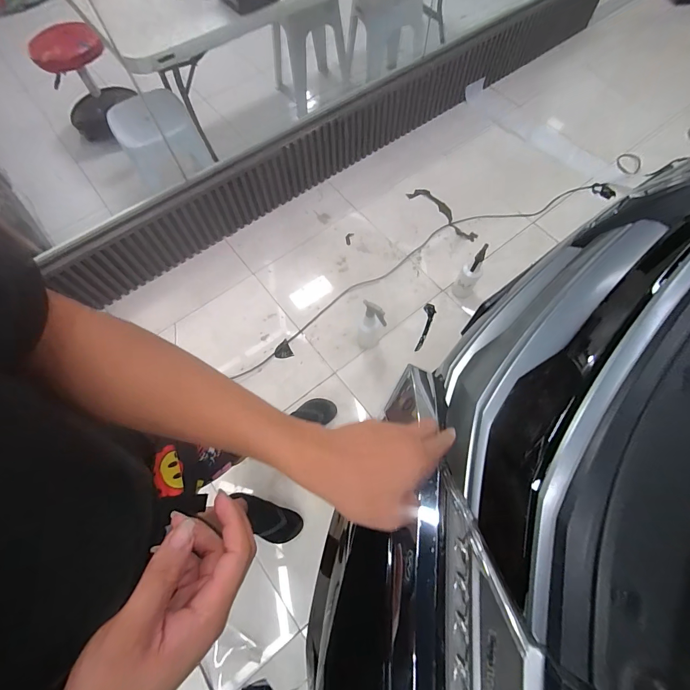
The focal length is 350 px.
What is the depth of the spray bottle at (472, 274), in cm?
139.7
